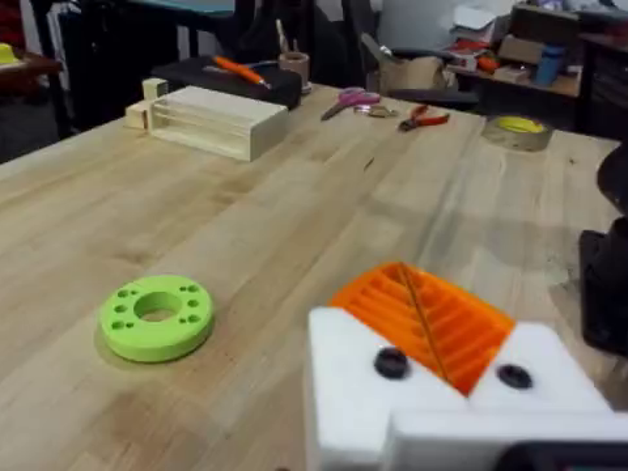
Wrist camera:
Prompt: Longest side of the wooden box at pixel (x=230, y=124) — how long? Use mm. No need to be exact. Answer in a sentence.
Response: Taking its longest dimension, the wooden box at pixel (x=230, y=124) measures about 207 mm.

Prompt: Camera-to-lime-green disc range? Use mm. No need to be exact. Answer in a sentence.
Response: Relative to the camera, the lime-green disc sits at a depth of 401 mm.

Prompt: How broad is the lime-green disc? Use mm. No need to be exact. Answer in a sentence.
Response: For the lime-green disc, the width is 87 mm.

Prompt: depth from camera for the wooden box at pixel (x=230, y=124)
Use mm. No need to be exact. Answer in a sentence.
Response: The camera depth at the wooden box at pixel (x=230, y=124) is 684 mm.

